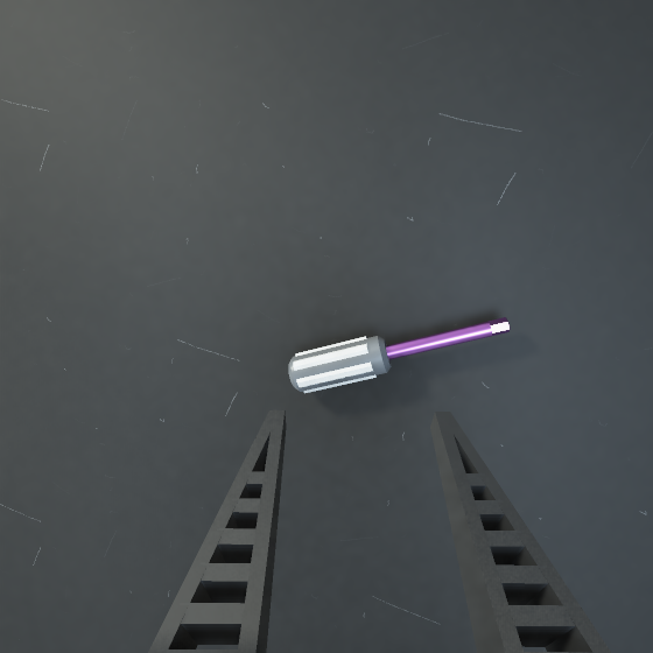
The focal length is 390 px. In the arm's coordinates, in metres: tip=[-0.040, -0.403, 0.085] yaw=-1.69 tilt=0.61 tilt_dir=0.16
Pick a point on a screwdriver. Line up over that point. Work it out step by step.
Screwdriver: at (374, 356)
Where the gripper would land if lowered vertically: (380, 352)
Offset right in the picture ≈ -0.004 m
Offset up in the picture ≈ -0.002 m
Picture right, in the arm's axes = (cos(yaw), sin(yaw)) = (cos(-1.69), sin(-1.69)) = (-0.119, -0.993)
Picture up, in the arm's axes = (-sin(yaw), cos(yaw)) = (0.993, -0.119)
Move = offset right × picture right + offset up × picture up = -0.004 × (-0.119, -0.993) + (-0.002) × (0.993, -0.119) = (-0.002, 0.004) m
Goal = tip + move = (-0.040, -0.403) + (-0.002, 0.004) = (-0.042, -0.399) m
Distance to move = √((-0.002)² + 0.004²) = 0.004 m
Lined up before moving (within 0.02 m)? 0.004 < 0.02, so yes
